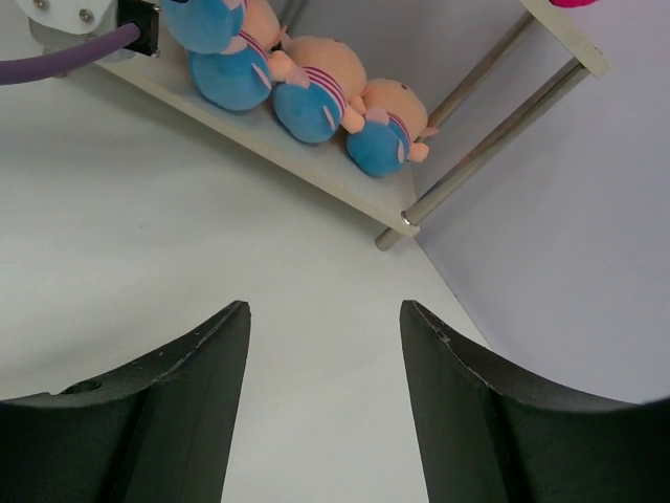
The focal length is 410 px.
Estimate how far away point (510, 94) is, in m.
0.586
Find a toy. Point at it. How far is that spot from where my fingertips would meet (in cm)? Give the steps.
Where the fingertips would meet: at (324, 310), depth ~ 14.9 cm
Toy: at (396, 115), depth ~ 57.1 cm
Forward = object depth - fingertip depth = 57.1 - 14.9 = 42.2 cm
Right of the fingertips ~ 8.9 cm
Down from the fingertips ~ -21.4 cm
Straight-line distance = sqrt(forward**2 + right**2 + down**2) = sqrt(42.2**2 + 8.9**2 + (-21.4)**2) = 48.1 cm
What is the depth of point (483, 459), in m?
0.071
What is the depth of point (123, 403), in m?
0.062
